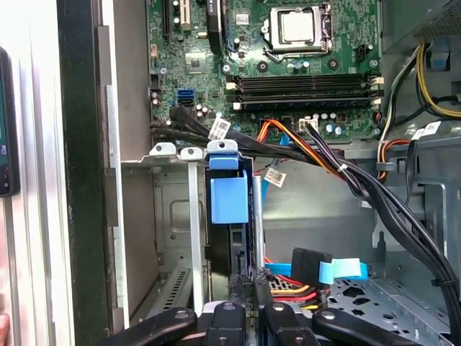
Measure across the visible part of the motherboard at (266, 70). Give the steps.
Actual span: about 24.3 cm
Edge pixels: (150, 70), (379, 70)
Apparent span = 379 - 150 = 229 px
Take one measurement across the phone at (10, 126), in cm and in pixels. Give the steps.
Actual span: about 15.1 cm
Edge pixels: (10, 60), (10, 195)
Apparent span = 195 - 60 = 135 px
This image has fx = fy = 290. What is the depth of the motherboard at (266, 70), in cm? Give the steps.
Depth = focal length * actual span / apparent span = 290 * 24.3 / 229 = 30.8 cm
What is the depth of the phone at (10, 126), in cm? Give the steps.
Depth = focal length * actual span / apparent span = 290 * 15.1 / 135 = 32.4 cm
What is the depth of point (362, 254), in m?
0.323
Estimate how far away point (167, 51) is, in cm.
30.0
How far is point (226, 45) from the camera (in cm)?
29.0
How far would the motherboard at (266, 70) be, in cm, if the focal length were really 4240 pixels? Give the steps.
Depth = focal length * actual span / apparent span = 4240 * 24.3 / 229 = 449.9 cm
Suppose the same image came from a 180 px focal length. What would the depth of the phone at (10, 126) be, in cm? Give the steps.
Depth = focal length * actual span / apparent span = 180 * 15.1 / 135 = 20.1 cm
